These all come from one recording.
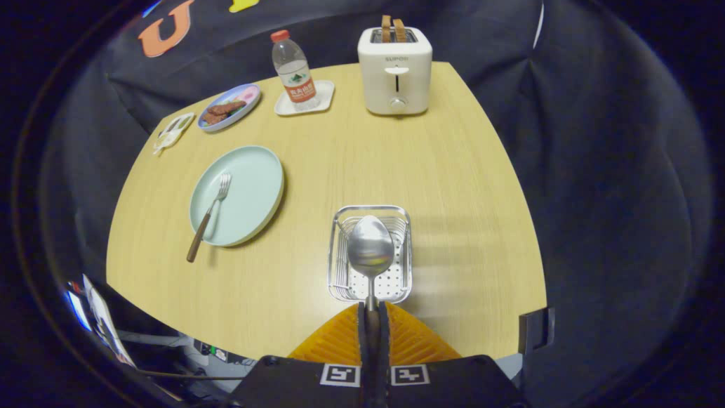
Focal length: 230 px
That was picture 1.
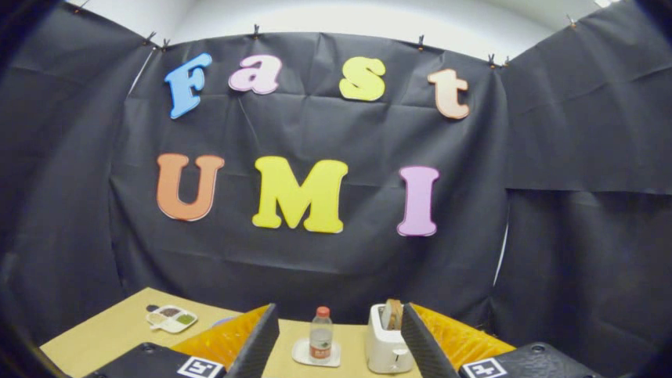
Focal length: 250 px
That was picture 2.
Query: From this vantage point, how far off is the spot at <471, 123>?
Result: About 957 millimetres
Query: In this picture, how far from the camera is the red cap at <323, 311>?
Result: About 521 millimetres
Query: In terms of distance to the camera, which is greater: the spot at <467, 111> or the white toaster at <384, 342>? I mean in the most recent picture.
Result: The spot at <467, 111>
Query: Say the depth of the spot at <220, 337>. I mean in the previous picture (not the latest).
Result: About 245 millimetres
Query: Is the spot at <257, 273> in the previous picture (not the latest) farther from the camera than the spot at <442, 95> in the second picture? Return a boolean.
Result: False
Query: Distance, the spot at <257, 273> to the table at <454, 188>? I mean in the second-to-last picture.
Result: About 331 millimetres
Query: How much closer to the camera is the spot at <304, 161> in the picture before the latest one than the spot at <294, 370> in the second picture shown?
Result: 105 millimetres
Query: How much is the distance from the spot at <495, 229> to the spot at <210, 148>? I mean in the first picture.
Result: About 626 millimetres
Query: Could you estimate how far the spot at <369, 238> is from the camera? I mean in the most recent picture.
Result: About 914 millimetres
